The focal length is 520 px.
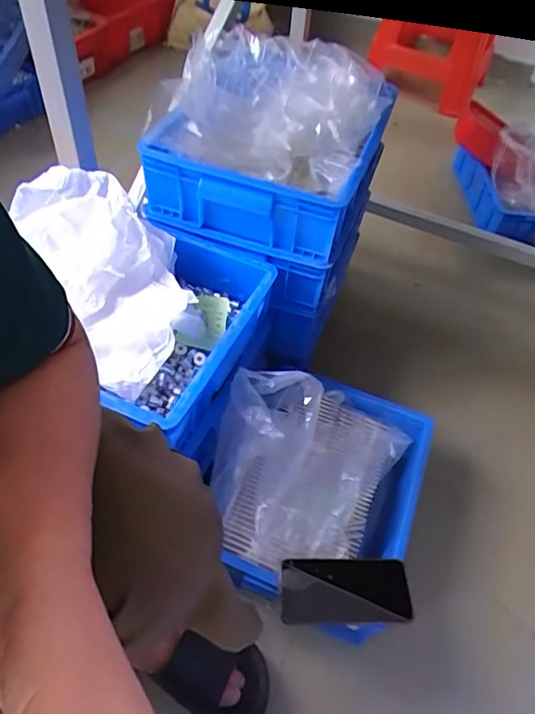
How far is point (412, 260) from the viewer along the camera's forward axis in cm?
115.7

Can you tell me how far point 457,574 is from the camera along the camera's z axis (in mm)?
827

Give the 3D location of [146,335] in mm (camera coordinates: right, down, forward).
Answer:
(-144, -26, 616)

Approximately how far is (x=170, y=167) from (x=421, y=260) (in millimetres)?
669

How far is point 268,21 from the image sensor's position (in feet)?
4.687

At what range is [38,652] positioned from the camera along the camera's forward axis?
0.213 m

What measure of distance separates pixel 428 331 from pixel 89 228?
32.41 inches

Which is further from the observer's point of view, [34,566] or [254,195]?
[254,195]

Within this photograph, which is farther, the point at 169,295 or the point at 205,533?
the point at 169,295

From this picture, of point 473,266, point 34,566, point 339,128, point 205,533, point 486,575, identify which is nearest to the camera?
point 34,566

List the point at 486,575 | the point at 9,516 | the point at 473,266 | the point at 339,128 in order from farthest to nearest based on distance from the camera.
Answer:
the point at 473,266
the point at 486,575
the point at 339,128
the point at 9,516

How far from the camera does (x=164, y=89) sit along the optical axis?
66.9 centimetres

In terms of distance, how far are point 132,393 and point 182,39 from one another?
1.422 meters

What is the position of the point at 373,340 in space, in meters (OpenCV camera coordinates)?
(0.242, -0.038, 1.176)

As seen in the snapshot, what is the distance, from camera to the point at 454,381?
1165 mm

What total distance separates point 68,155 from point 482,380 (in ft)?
3.091

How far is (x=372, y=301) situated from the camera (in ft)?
3.847

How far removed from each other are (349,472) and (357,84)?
22.16 inches

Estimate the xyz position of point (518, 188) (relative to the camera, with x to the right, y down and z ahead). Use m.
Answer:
(0.613, -0.412, 1.260)

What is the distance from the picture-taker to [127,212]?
656 mm

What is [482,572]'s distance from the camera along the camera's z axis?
0.816m

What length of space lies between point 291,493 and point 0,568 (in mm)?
497

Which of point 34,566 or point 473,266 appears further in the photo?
point 473,266
